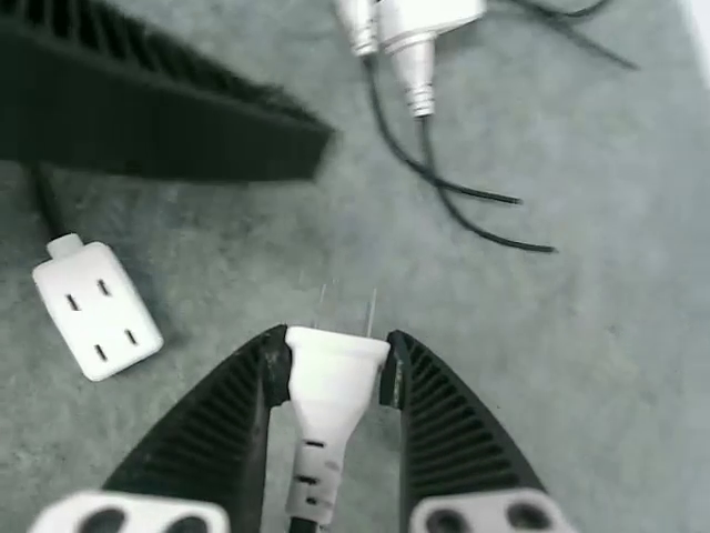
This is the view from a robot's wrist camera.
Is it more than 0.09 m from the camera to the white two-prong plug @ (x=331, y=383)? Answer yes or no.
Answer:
yes
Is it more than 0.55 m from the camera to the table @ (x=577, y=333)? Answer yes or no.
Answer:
no
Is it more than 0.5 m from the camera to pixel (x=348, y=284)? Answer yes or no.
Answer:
no
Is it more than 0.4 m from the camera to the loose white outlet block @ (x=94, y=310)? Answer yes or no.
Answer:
no
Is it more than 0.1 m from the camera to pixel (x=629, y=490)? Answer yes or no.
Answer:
yes
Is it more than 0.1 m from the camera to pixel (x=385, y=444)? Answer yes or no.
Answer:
yes
